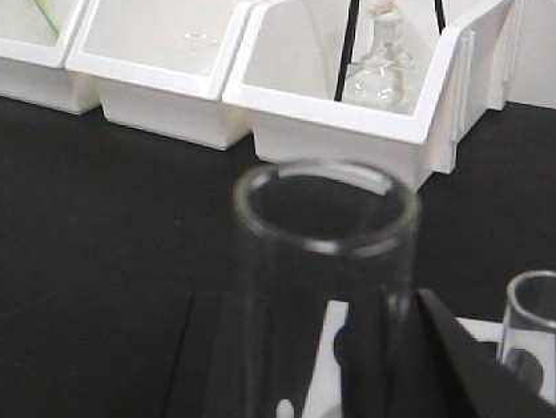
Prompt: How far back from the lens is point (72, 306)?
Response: 36.4cm

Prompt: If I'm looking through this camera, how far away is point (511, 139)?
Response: 52.9cm

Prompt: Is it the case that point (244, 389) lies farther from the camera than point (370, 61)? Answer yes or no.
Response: no

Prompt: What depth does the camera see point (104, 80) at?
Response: 55.0cm

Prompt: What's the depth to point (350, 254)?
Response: 8.7cm

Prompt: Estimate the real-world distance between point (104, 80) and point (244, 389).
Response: 49.7cm

